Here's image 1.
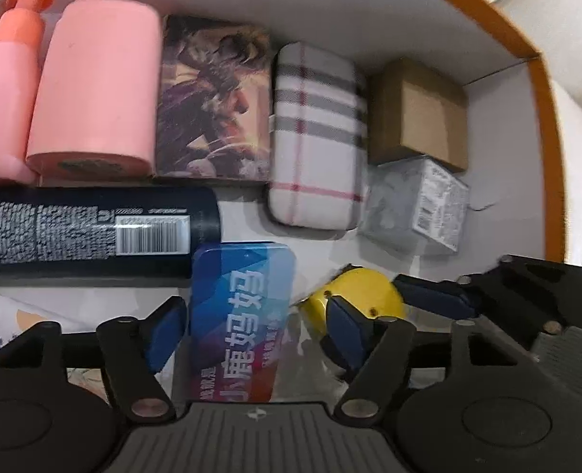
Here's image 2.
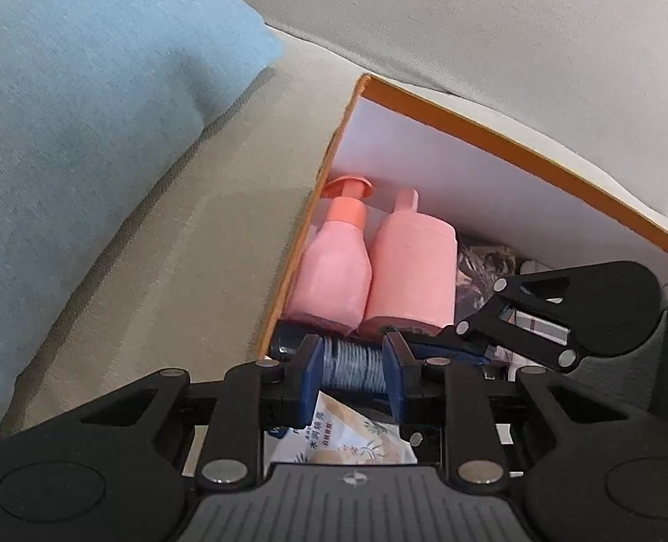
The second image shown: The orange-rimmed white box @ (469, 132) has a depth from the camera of twenty centimetres.
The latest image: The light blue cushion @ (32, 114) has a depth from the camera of fifteen centimetres.
